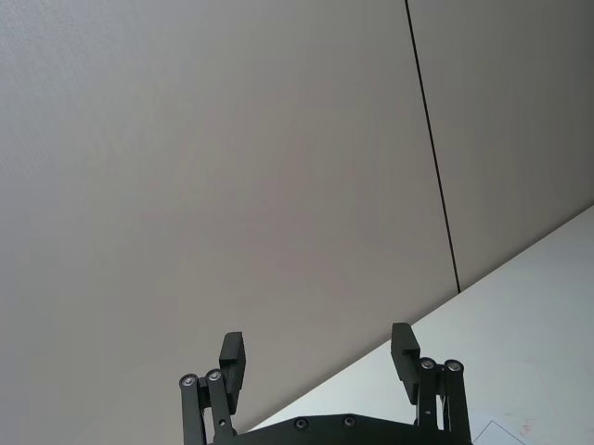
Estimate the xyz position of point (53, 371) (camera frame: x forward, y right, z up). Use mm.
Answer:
(306, -207, -131)

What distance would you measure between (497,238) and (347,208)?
0.268 m

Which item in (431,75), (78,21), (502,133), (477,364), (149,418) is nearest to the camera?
(78,21)

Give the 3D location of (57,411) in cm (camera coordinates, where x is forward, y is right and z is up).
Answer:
(31.2, -20.8, -16.7)

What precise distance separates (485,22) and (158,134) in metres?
0.433

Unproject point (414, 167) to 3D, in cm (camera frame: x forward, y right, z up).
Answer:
(44.6, 14.1, 6.1)

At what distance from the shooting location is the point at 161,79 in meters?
0.313

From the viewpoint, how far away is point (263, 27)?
13.61 inches

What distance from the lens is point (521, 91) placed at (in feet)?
1.683

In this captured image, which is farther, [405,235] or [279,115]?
[405,235]

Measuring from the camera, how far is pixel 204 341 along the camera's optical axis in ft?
1.179

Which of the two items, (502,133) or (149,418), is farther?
(502,133)

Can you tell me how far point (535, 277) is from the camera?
48.7cm

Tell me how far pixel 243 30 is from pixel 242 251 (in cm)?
21.0

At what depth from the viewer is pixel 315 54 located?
1.221 feet

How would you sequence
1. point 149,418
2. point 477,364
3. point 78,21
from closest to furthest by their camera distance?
point 78,21
point 149,418
point 477,364

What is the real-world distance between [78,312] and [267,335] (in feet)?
0.589

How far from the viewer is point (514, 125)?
516 mm

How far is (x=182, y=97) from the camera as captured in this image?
0.322m

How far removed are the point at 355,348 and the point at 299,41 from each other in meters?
0.350

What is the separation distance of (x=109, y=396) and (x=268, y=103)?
310mm

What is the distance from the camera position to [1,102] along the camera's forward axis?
0.880 feet

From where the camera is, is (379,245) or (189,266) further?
(379,245)
